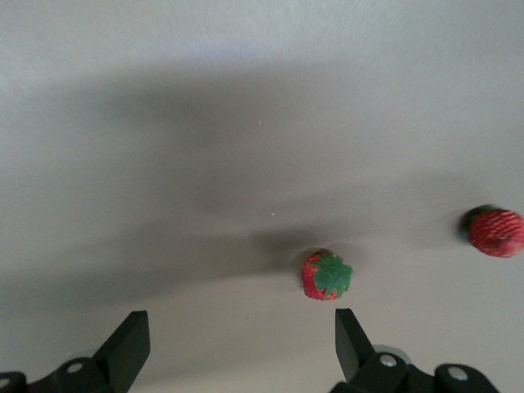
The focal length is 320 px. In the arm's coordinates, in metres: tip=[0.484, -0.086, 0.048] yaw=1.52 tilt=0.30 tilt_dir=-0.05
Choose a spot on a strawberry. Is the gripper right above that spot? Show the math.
Strawberry: pixel (326, 277)
Spot straight below the gripper: (246, 252)
Error right in the picture ≈ 0.049 m
Error up in the picture ≈ -0.003 m
Picture right, in the arm's axes = (cos(yaw), sin(yaw)) = (cos(1.52), sin(1.52)) = (0.051, 0.999)
Picture up, in the arm's axes = (-sin(yaw), cos(yaw)) = (-0.999, 0.051)
Move = error right · picture right + error up · picture up = 0.049 · (0.051, 0.999) + (-0.003) · (-0.999, 0.051) = (0.005, 0.049) m
Target = tip + move = (0.484, -0.086) + (0.005, 0.049) = (0.489, -0.037) m
Length of the move = √(0.005² + 0.049²) = 0.049 m
Lined up (within 0.02 m)? 0.049 ≥ 0.02, so no
